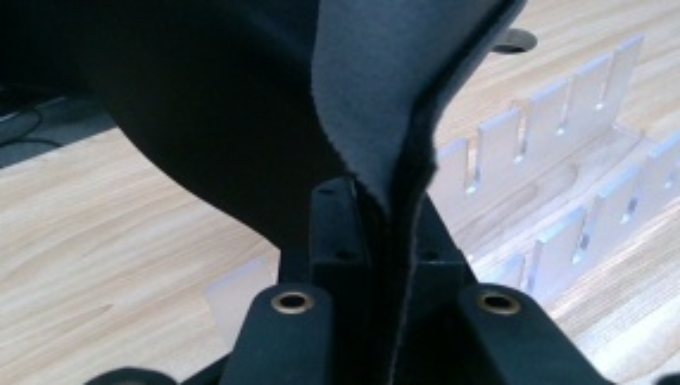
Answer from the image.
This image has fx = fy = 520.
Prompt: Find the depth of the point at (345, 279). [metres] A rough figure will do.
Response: 0.08 metres or so.

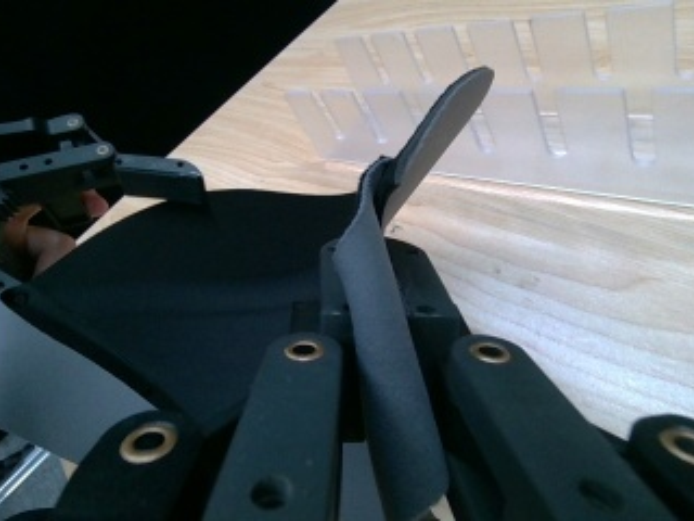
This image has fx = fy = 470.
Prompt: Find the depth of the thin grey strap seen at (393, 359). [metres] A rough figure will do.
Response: 0.07 metres or so.

